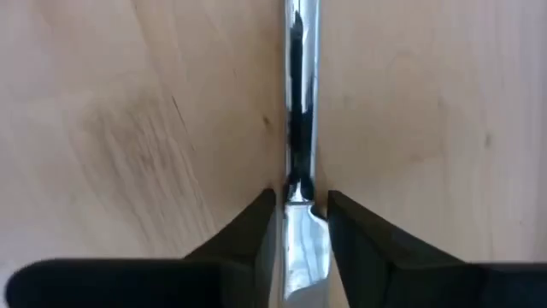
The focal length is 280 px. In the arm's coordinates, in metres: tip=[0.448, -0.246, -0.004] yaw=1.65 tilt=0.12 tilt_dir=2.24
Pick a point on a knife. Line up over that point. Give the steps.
Knife: at (299, 103)
Spot straight below the gripper: (301, 202)
Offset right in the picture ≈ -0.003 m
Offset up in the picture ≈ 0.039 m
Picture right, in the arm's axes = (cos(yaw), sin(yaw)) = (cos(1.65), sin(1.65)) = (-0.079, 0.997)
Picture up, in the arm's axes = (-sin(yaw), cos(yaw)) = (-0.997, -0.079)
Move = offset right · picture right + offset up · picture up = -0.003 · (-0.079, 0.997) + 0.039 · (-0.997, -0.079) = (-0.039, -0.006) m
Target = tip + move = (0.448, -0.246) + (-0.039, -0.006) = (0.409, -0.252) m
Length of the move = √((-0.039)² + (-0.006)²) = 0.039 m
Lined up already (within 0.02 m)? 0.039 ≥ 0.02, so no
